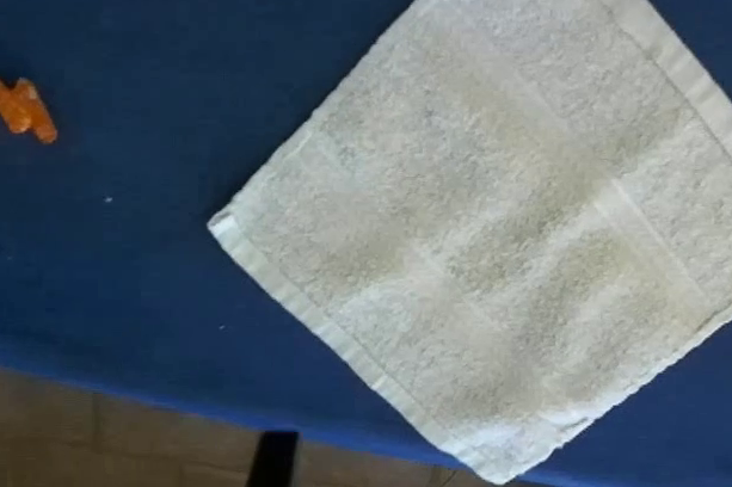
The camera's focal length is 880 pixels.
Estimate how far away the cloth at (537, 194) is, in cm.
44.2
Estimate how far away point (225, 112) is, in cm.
42.8
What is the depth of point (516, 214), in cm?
44.9
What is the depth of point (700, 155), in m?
0.440
